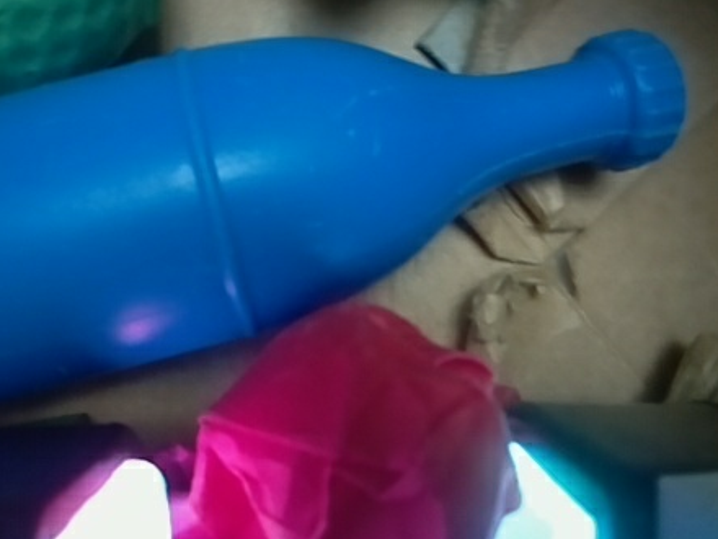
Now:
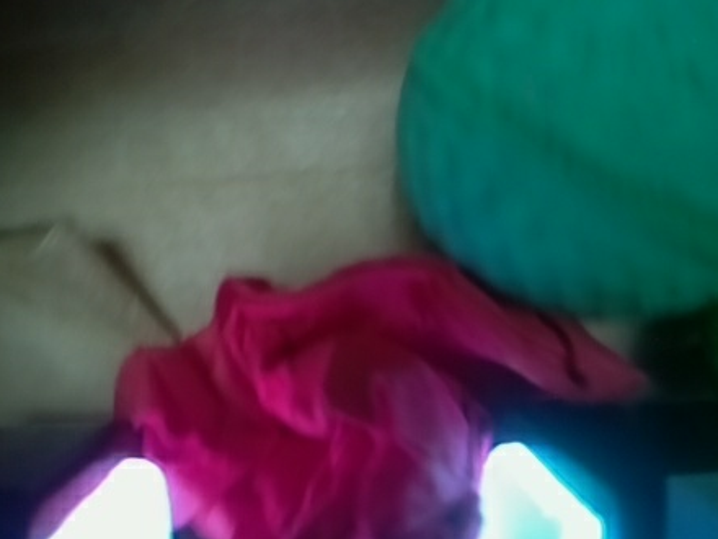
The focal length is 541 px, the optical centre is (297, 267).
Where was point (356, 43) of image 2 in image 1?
out of view
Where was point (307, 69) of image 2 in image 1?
out of view
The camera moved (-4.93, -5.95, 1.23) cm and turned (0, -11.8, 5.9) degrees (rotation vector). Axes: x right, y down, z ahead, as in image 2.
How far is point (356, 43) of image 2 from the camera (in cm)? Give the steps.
Match in image 1: out of view, so can't triangulate
Depth by eye ≈ 6.1 cm
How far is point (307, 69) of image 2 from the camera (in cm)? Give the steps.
Match in image 1: out of view, so can't triangulate
Depth by eye ≈ 6.2 cm
